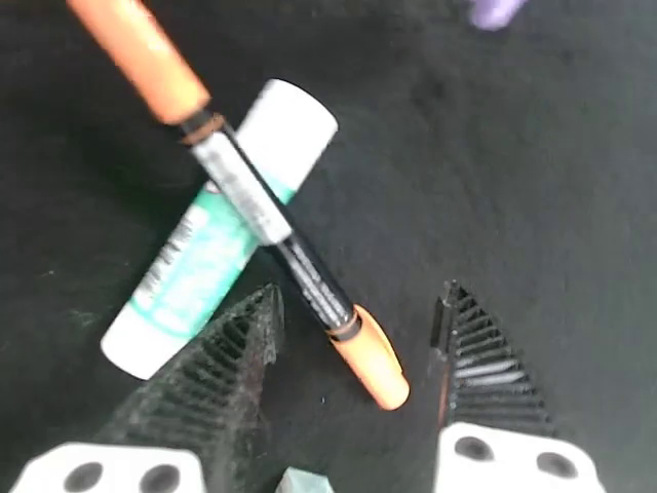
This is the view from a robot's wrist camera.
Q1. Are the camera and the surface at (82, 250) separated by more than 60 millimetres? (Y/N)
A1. Y.

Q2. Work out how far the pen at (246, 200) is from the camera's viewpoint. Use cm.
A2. Depth: 11.2 centimetres.

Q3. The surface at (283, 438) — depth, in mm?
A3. Somewhere near 161 millimetres.

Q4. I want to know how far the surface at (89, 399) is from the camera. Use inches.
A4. Roughly 5.4 inches from the viewpoint.

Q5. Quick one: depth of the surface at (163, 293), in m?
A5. Close to 0.118 metres.

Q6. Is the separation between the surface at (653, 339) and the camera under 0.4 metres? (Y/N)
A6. Y.

